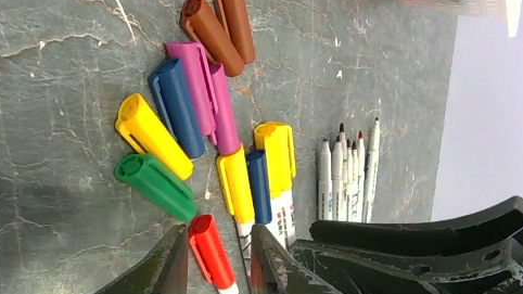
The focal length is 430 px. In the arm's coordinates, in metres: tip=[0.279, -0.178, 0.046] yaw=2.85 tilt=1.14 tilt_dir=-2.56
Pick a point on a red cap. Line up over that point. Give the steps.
Red cap: at (204, 239)
Where the gripper would land: (141, 221)
Gap right in the picture ~ 0.030 m
Gap up in the picture ~ -0.012 m
Picture right, in the arm's axes = (cos(yaw), sin(yaw)) = (cos(2.85), sin(2.85)) = (-0.958, 0.287)
Picture up, in the arm's axes = (-sin(yaw), cos(yaw)) = (-0.287, -0.958)
Move = gap right * picture right + gap up * picture up = 0.030 * (-0.958, 0.287) + (-0.012) * (-0.287, -0.958) = (-0.025, 0.020) m
New position = tip + move = (0.279, -0.178) + (-0.025, 0.020) = (0.254, -0.158) m
Length of the move = sqrt((-0.025)**2 + 0.020**2) = 0.032 m
Lined up before moving (within 0.02 m)? 0.032 >= 0.02, so no
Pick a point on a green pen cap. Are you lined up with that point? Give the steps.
Green pen cap: at (142, 171)
Where the gripper would land: (141, 221)
Gap right in the picture ~ -0.009 m
Gap up in the picture ~ 0.021 m
Picture right, in the arm's axes = (cos(yaw), sin(yaw)) = (cos(2.85), sin(2.85)) = (-0.958, 0.287)
Picture up, in the arm's axes = (-sin(yaw), cos(yaw)) = (-0.287, -0.958)
Move = gap right * picture right + gap up * picture up = -0.009 * (-0.958, 0.287) + 0.021 * (-0.287, -0.958) = (0.003, -0.023) m
New position = tip + move = (0.279, -0.178) + (0.003, -0.023) = (0.282, -0.201) m
Length of the move = sqrt(0.003**2 + (-0.023)**2) = 0.023 m
Lined up (within 0.02 m)? 0.023 >= 0.02, so no
